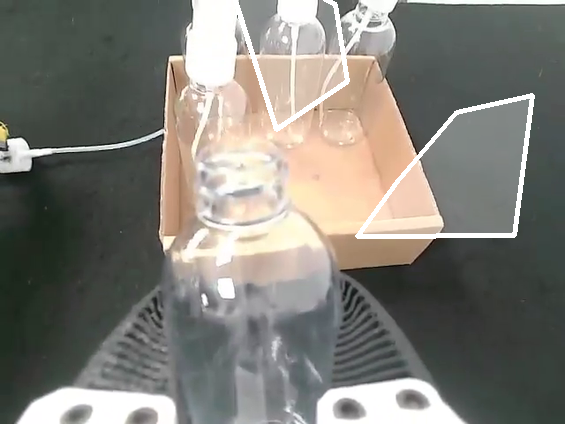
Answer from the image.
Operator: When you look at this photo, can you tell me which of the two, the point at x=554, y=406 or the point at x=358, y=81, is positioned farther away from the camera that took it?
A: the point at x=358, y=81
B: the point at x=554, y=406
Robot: A
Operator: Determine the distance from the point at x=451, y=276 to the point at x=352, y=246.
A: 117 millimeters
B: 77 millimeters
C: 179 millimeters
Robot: B
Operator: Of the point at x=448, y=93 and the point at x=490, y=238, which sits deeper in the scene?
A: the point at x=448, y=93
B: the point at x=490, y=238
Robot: A
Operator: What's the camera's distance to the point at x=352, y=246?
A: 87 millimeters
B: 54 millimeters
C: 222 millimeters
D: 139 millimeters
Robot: C
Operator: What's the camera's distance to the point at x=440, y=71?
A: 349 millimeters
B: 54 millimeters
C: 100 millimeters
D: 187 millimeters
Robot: A
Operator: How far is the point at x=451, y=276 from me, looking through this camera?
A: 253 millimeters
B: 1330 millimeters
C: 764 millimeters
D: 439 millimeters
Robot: A
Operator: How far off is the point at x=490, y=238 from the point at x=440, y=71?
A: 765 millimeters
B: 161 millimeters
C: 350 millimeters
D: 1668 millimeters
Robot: B
